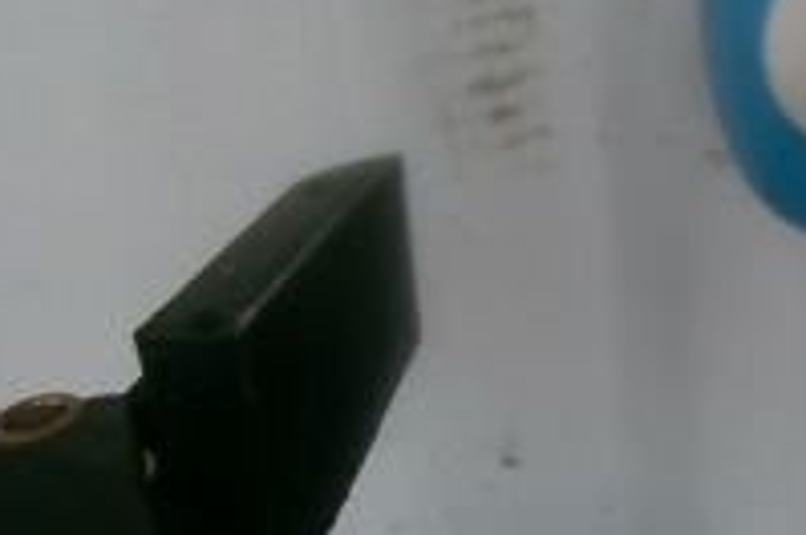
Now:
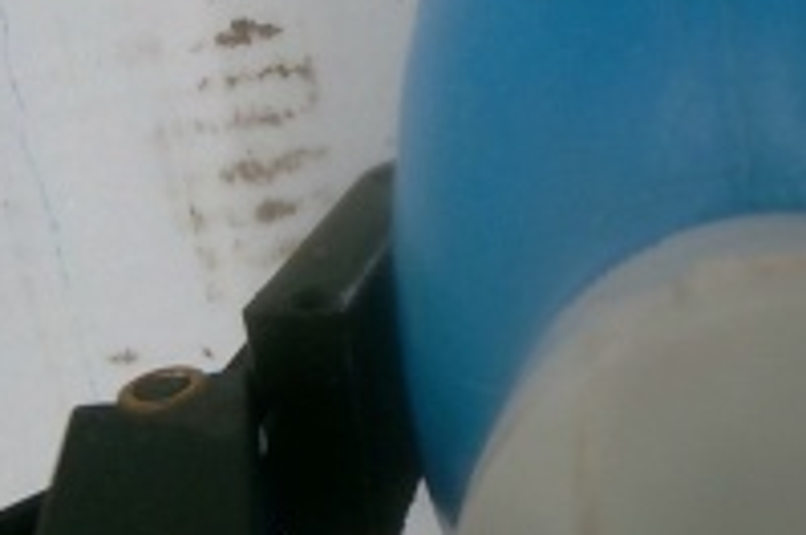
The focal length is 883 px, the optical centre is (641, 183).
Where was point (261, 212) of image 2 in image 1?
[494, 115]
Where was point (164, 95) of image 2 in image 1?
[429, 34]
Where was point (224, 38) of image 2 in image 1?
out of view
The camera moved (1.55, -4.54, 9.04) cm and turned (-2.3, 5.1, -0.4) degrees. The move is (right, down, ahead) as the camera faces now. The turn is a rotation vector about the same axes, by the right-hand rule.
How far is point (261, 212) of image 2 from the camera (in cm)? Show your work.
Match in image 1: (494, 115)
Lens distortion: small
Without the rotation = (494, 115) rotated by (2.3, -5.1, 0.4) degrees = (412, 76)
Parallax in x = 412 − 261 = 151 px
Pixels from centre = 412 − 641 = -229 px
Depth = (focal length × move right − pixels from centre × move ahead) / parallax = (883 × 1.55 − (-229) × 9.04) / 151 = (1368.65 − (-2070.16)) / 151 = 3438.81 / 151 = 22.8 cm
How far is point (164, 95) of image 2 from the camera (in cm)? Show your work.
Match in image 1: (429, 34)
Lens distortion: small
Without the rotation = (429, 34) rotated by (2.3, -5.1, 0.4) degrees = (343, -9)
Parallax in x = 343 − 164 = 179 px
Pixels from centre = 343 − 641 = -298 px
Depth = (focal length × move right − pixels from centre × move ahead) / parallax = (883 × 1.55 − (-298) × 9.04) / 179 = (1368.65 − (-2693.92)) / 179 = 4062.57 / 179 = 22.7 cm
